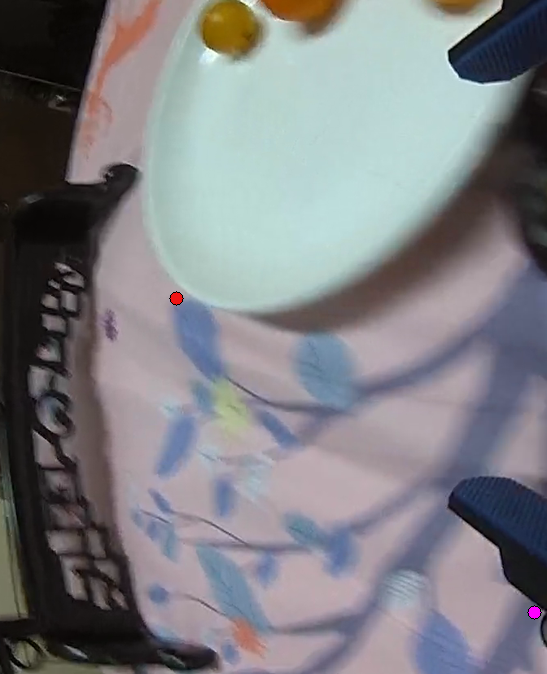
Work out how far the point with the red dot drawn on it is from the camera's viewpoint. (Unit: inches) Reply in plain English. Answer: Somewhere near 12.3 inches.
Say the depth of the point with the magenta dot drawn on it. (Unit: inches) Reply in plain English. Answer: Approximately 5.4 inches.
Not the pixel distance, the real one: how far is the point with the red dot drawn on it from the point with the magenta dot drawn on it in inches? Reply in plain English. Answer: Just about 10.2 inches.
